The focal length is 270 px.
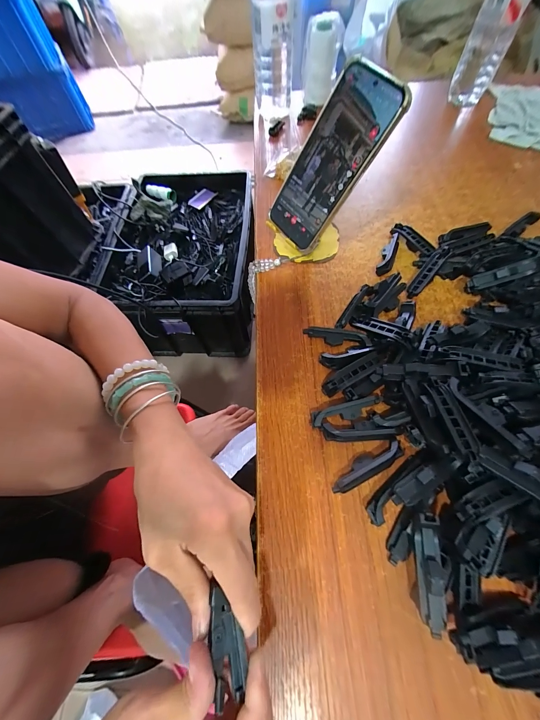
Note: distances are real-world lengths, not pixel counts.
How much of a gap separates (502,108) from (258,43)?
474mm

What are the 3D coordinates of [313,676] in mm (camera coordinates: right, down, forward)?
(32, 228, 195)

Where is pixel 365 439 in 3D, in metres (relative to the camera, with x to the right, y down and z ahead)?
(0.093, 0.078, 0.265)

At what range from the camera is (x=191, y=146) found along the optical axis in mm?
1677

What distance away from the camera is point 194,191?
101.2 cm

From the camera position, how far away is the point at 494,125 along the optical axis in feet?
1.664

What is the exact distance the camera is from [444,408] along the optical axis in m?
0.230

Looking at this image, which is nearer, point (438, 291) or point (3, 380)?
point (3, 380)

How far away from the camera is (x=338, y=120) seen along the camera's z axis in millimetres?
285

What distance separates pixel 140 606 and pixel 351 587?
0.213 metres

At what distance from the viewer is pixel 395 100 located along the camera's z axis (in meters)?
0.252

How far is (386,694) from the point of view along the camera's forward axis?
18.7 centimetres

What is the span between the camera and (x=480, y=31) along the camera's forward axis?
19.09 inches

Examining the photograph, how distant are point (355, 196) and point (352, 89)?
0.178 metres

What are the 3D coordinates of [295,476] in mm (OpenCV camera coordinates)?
(24, 109, 253)

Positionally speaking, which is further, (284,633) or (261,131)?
(261,131)

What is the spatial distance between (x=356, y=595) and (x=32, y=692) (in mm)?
241

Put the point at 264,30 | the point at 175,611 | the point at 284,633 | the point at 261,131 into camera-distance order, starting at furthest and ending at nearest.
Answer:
1. the point at 261,131
2. the point at 264,30
3. the point at 175,611
4. the point at 284,633

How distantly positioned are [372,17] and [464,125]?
64.6 cm

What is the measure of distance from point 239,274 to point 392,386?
1.944 feet

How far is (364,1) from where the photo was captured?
2.728 feet

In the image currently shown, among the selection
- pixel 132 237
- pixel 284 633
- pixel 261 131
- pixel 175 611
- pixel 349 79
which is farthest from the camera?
pixel 132 237

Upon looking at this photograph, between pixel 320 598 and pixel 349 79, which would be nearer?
pixel 320 598
